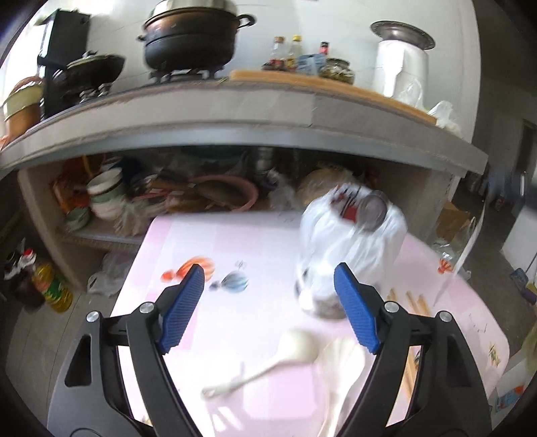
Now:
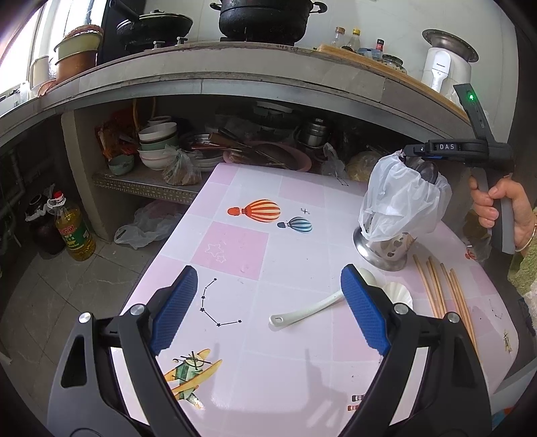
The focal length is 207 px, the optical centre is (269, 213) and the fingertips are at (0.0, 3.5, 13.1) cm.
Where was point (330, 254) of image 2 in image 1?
[267, 313]
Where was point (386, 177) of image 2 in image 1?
[313, 233]
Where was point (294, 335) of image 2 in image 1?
[227, 405]
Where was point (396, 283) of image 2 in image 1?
[343, 338]
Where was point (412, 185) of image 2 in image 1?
[344, 243]
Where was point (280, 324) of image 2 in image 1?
[212, 396]
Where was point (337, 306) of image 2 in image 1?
[273, 372]
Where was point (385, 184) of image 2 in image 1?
[313, 240]
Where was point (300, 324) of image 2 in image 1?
[233, 394]
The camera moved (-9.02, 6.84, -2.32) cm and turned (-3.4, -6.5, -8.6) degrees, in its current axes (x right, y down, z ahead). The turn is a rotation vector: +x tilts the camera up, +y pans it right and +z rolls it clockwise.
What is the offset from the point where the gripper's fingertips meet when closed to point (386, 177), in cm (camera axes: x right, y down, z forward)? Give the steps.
Match in image 1: (313, 233)
Lens distortion: too large to triangulate
Depth ≈ 25.3 cm
Right of the camera ≈ 16.3 cm
Down from the camera ≈ -5.0 cm
From the fingertips = (right, down, depth) - fingertips = (16.3, -5.0, 25.3) - (0.0, 3.5, 13.1) = (16.3, -8.5, 12.2) cm
Would closing now pinch that exact spot? no
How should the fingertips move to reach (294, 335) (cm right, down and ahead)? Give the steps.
Match in image 1: (227, 405)
Lens distortion: too large to triangulate
Depth ≈ 20.4 cm
Right of the camera ≈ 2.8 cm
Down from the camera ≈ 13.9 cm
From the fingertips = (right, down, depth) - fingertips = (2.8, 13.9, 20.4) - (0.0, 3.5, 13.1) = (2.8, 10.4, 7.3) cm
Would closing now pinch that exact spot? no
